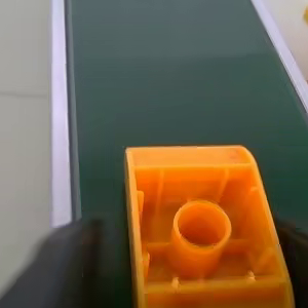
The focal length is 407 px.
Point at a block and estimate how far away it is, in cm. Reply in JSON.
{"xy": [211, 268], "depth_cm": 9.6}
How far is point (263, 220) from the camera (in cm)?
9.6
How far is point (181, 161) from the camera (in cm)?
10.4
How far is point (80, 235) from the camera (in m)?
0.090
